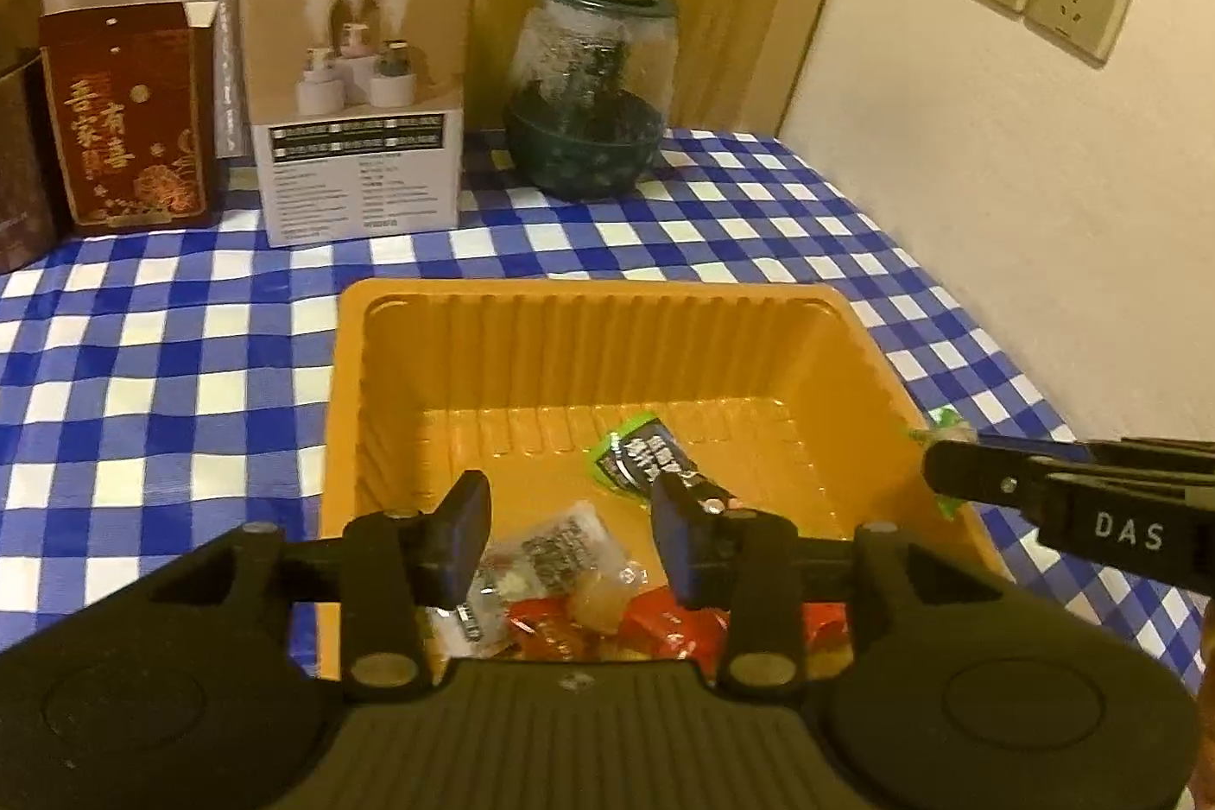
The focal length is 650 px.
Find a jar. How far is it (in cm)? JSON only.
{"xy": [588, 104], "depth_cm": 42.7}
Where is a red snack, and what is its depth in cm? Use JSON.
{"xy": [545, 634], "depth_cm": 22.0}
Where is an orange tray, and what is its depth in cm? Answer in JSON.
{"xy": [506, 380], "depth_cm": 32.6}
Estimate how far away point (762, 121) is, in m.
0.663
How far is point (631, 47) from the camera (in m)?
0.409
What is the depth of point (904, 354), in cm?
42.9
